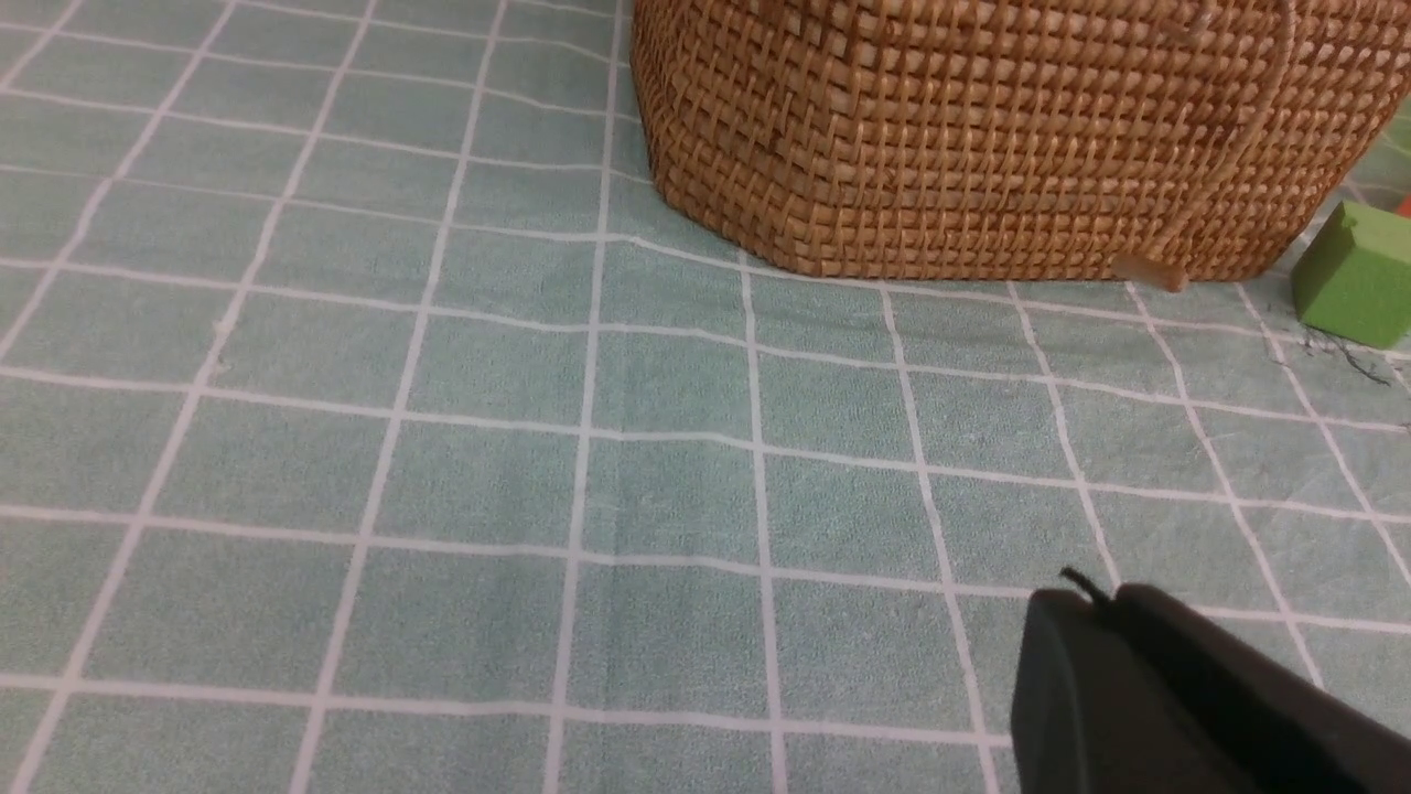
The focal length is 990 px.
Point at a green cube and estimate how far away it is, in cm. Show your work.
Location: (1354, 266)
Endpoints: (1341, 336), (1376, 210)
Size in pixels = √((1376 - 1341)² + (336 - 210)²) = 131 px
Actual size ≈ 4.7 cm
Distance from the camera = focal length · actual size / size in pixels = 990 · 4.7 / 131 = 35.5 cm
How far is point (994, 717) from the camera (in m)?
0.230
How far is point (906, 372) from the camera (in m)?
0.309
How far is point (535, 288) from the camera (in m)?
0.302
